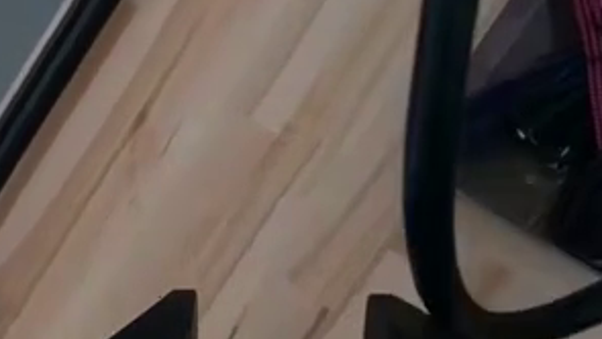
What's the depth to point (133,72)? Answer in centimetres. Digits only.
45.9
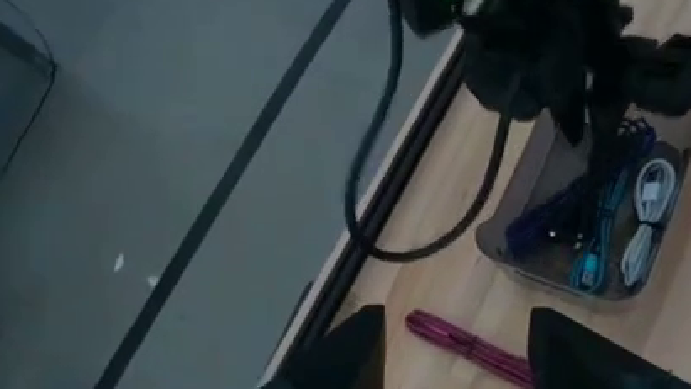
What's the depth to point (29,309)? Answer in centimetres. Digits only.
203.7
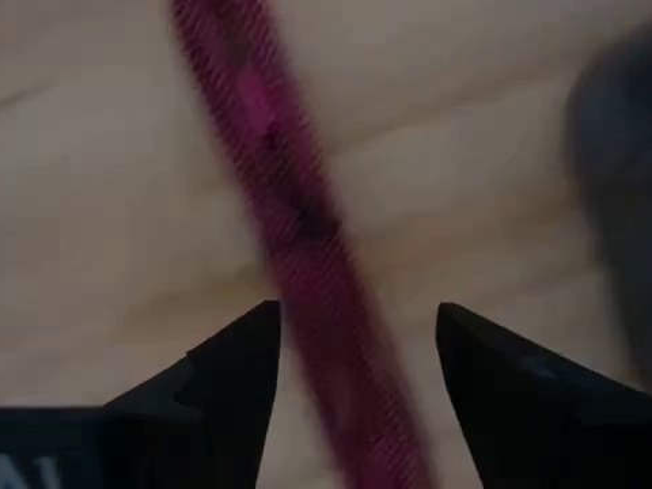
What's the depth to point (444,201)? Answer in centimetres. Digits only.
12.4
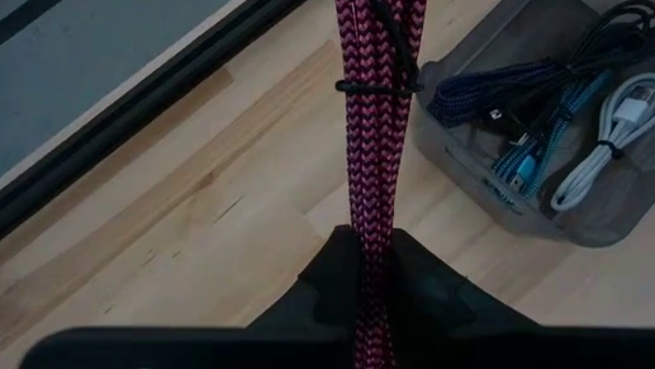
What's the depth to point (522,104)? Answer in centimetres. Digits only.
28.9
